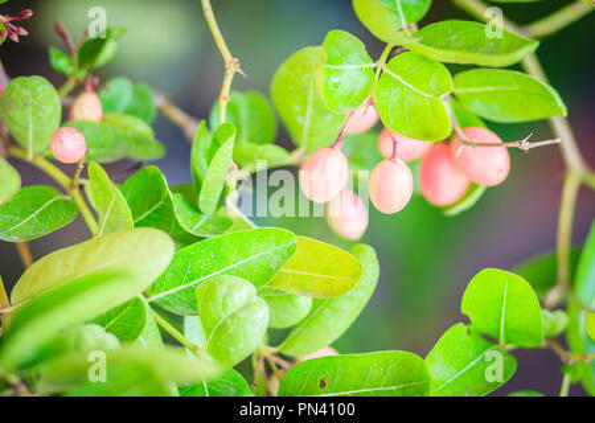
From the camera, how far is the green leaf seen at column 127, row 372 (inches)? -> ~7.1 inches
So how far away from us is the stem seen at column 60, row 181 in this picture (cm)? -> ~25.4 centimetres
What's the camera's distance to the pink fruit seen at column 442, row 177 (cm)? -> ~26.3 centimetres
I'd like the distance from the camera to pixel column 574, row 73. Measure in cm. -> ~34.9 centimetres
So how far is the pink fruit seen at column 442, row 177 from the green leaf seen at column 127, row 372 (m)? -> ~0.129 metres
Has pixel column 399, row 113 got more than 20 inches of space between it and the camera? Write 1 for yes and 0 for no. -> 0
